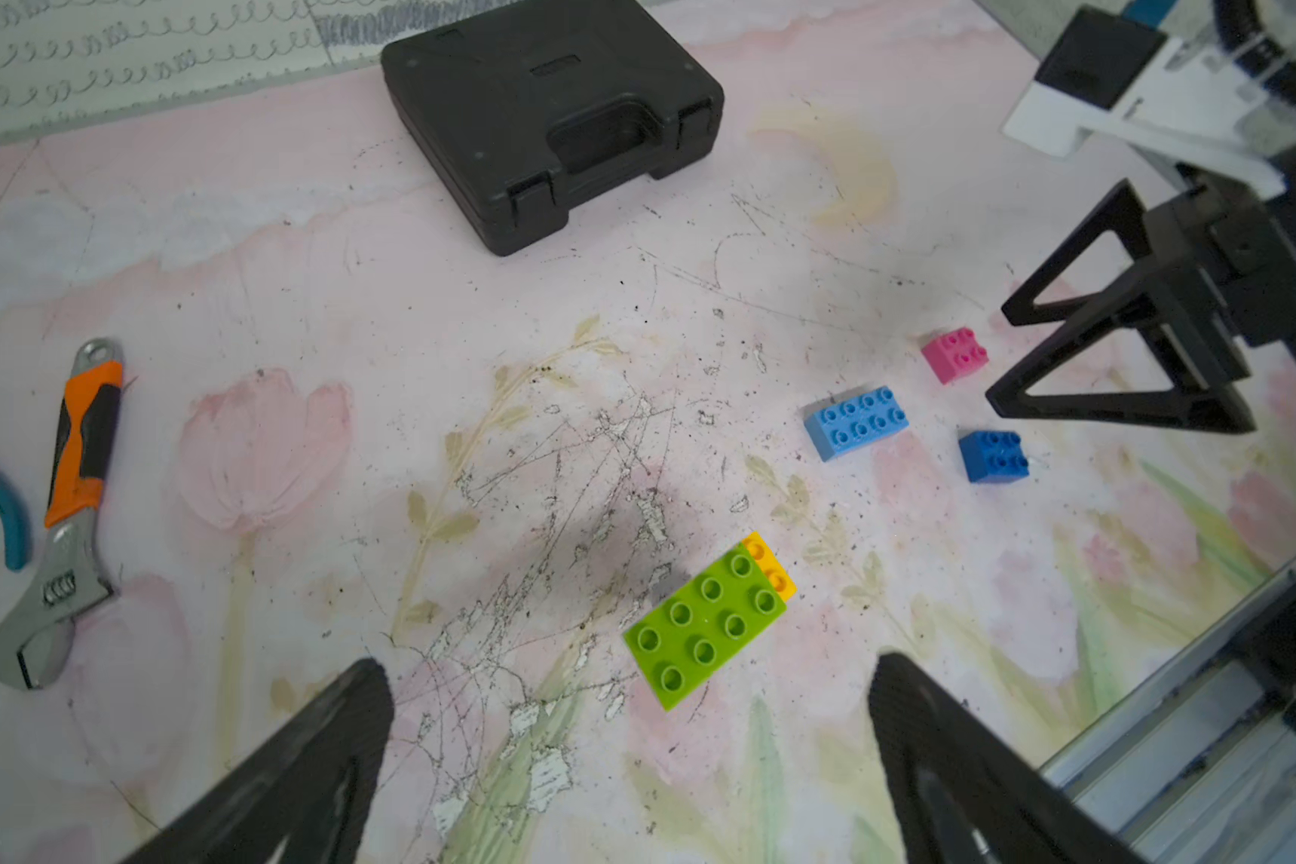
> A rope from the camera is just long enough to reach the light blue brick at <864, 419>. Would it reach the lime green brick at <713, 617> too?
yes
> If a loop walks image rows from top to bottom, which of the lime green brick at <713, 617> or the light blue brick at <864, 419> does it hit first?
the light blue brick
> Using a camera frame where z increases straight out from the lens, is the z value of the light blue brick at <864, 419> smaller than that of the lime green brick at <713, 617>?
no
